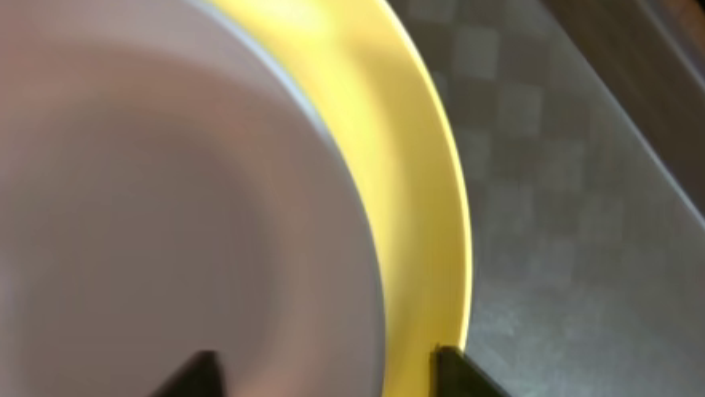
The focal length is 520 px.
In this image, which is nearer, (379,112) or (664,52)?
(379,112)

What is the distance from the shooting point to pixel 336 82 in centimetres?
11.6

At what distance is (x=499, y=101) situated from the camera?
0.435 ft

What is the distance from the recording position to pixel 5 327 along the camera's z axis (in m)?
0.115

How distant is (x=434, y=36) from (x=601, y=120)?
1.90 inches

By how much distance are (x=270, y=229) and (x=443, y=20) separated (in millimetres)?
67

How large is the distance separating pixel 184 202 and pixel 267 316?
0.033 metres

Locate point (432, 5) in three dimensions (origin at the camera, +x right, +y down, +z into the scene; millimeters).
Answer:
(20, -48, 130)

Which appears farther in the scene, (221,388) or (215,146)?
(215,146)

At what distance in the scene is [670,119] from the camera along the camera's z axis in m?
0.138

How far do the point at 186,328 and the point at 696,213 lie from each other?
0.132 m

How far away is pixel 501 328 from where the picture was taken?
0.438ft

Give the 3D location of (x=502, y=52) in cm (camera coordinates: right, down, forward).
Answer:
(3.8, -3.7, 13.3)

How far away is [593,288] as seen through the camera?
13.6 centimetres

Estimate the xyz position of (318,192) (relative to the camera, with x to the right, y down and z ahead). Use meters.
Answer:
(-0.008, -0.001, 0.118)

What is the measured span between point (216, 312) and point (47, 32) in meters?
0.073

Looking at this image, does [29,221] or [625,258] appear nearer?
[29,221]

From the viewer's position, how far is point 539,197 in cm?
13.4

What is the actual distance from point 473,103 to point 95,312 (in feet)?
0.344

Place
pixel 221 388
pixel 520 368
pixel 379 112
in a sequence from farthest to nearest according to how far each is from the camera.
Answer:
pixel 520 368 > pixel 379 112 > pixel 221 388

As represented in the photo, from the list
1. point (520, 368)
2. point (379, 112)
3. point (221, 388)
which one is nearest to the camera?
point (221, 388)

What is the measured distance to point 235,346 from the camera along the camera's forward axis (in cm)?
12.2

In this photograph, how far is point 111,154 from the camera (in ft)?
0.387
